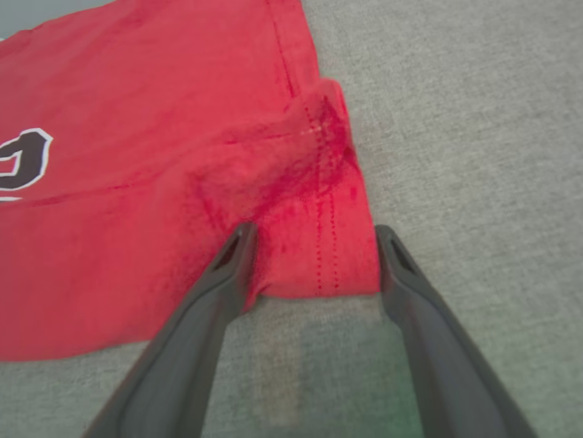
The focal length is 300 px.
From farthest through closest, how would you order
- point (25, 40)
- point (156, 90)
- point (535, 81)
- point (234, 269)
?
1. point (25, 40)
2. point (156, 90)
3. point (535, 81)
4. point (234, 269)

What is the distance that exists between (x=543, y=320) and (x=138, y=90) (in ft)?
0.655

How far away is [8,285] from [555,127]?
22.3 centimetres

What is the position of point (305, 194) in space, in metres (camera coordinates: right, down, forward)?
(0.005, -0.009, 0.111)

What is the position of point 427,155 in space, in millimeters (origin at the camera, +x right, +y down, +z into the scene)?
(51, -24, 107)

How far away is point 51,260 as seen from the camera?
125 mm

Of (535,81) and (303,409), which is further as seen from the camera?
(535,81)

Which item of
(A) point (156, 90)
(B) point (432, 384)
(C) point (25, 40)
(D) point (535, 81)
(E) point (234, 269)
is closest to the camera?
(B) point (432, 384)

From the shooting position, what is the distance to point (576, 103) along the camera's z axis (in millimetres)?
101

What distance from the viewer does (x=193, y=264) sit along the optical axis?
0.111 meters

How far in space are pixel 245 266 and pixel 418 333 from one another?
0.168 feet

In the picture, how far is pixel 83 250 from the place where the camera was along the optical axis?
0.408 ft

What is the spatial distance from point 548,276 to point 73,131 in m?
0.214

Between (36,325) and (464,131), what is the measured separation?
0.588ft

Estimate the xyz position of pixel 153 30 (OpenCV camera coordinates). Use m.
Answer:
(-0.084, -0.115, 0.185)

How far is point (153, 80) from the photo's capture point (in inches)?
6.38

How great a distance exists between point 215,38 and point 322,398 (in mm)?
180

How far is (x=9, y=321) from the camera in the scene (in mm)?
120

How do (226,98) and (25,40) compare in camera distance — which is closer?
(226,98)

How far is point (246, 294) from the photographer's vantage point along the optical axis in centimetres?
9.5

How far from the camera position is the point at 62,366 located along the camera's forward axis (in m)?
0.111

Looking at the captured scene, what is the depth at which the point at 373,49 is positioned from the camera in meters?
0.135
